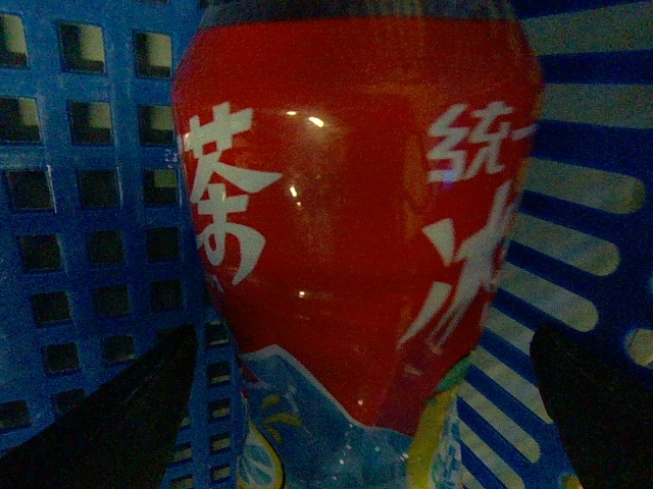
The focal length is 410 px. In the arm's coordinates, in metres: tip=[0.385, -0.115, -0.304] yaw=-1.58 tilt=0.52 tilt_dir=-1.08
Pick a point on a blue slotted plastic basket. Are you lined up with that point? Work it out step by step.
Blue slotted plastic basket: at (98, 170)
Going straight down, the gripper lands at: (358, 340)
Offset right in the image ≈ -0.052 m
Offset up in the image ≈ 0.041 m
Image right, in the arm's axes = (cos(yaw), sin(yaw)) = (cos(-1.58), sin(-1.58)) = (-0.009, -1.000)
Image up, in the arm's axes = (-sin(yaw), cos(yaw)) = (1.000, -0.009)
Move = offset right × image right + offset up × image up = -0.052 × (-0.009, -1.000) + 0.041 × (1.000, -0.009) = (0.041, 0.052) m
New position = tip + move = (0.385, -0.115) + (0.041, 0.052) = (0.426, -0.063) m
Distance to move = √(0.041² + 0.052²) = 0.066 m
Lined up (within 0.02 m)? 0.066 ≥ 0.02, so no
